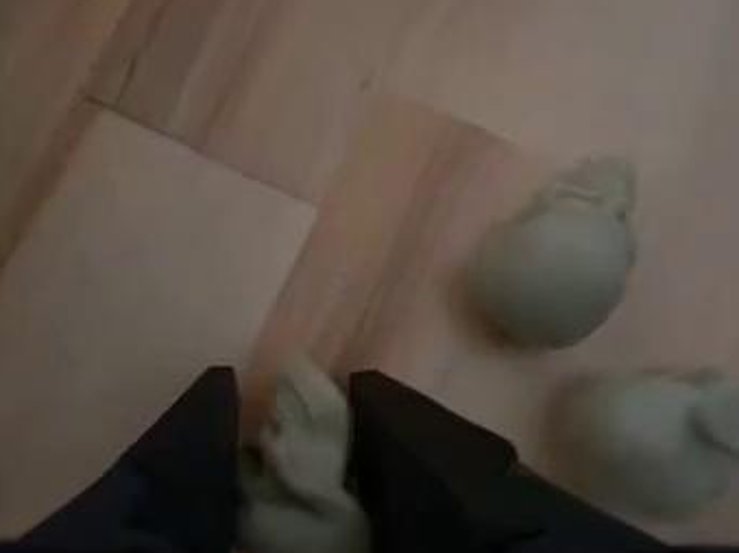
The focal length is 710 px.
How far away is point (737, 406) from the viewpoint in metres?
0.107

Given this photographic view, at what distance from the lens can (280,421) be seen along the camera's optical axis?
99mm

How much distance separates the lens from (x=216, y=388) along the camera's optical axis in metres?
0.094

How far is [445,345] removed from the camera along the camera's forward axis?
11.2 centimetres

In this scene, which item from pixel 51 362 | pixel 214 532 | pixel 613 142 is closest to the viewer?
pixel 214 532

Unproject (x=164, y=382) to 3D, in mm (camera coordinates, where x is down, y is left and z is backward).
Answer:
(16, 31, -103)

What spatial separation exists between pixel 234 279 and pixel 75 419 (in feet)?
0.105

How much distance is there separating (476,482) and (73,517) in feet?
0.127

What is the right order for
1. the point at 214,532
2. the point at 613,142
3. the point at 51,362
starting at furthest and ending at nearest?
the point at 613,142
the point at 51,362
the point at 214,532

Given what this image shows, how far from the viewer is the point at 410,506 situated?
0.082m

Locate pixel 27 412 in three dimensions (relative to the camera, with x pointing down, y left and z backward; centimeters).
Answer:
(2.1, 5.1, -9.9)

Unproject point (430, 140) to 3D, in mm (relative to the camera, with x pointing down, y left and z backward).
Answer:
(-22, -9, -118)

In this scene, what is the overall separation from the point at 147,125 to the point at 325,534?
67 mm

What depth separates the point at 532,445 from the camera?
112mm

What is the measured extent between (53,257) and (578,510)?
8.0 centimetres

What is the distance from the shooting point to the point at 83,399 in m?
0.101

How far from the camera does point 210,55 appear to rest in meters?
0.113

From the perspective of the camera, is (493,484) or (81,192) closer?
(493,484)

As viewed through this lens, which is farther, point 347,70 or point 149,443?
point 347,70

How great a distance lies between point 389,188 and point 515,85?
2.8 cm

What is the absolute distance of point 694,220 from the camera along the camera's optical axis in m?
0.123

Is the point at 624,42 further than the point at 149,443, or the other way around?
the point at 624,42

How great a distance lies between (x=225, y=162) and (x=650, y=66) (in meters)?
0.073
